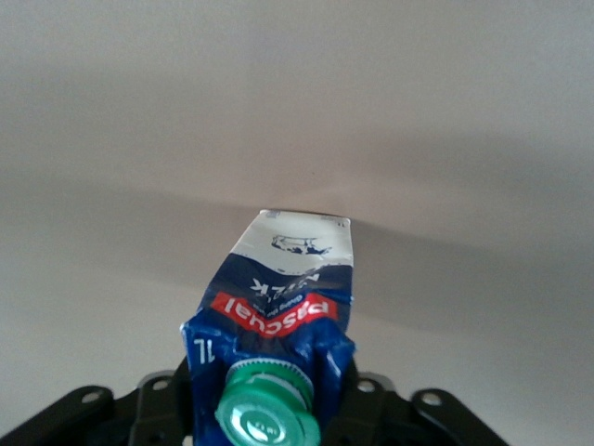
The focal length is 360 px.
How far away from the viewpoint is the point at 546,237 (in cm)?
27.7

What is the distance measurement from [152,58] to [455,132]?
22.2 cm

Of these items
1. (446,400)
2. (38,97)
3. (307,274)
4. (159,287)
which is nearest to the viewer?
(446,400)

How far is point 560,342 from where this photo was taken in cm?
31.7

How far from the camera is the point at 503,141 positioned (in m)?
0.251

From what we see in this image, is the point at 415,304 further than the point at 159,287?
No

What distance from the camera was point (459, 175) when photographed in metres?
0.265

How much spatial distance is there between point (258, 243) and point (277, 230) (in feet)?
0.080

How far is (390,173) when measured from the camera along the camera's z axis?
0.886ft

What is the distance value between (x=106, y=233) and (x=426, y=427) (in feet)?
1.024

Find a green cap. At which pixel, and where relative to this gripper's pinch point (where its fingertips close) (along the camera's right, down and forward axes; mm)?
[270, 413], offset (2, -3, -57)

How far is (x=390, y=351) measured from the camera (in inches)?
13.52

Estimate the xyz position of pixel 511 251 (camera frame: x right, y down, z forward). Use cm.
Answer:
(17.0, 2.2, 28.5)

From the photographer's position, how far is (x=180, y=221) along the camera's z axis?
30.9 cm

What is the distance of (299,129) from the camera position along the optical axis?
26.4 cm

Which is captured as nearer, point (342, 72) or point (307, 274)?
point (307, 274)

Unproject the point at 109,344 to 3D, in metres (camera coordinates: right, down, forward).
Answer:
(-0.206, 0.129, 0.385)

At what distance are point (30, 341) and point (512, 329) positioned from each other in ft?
1.639
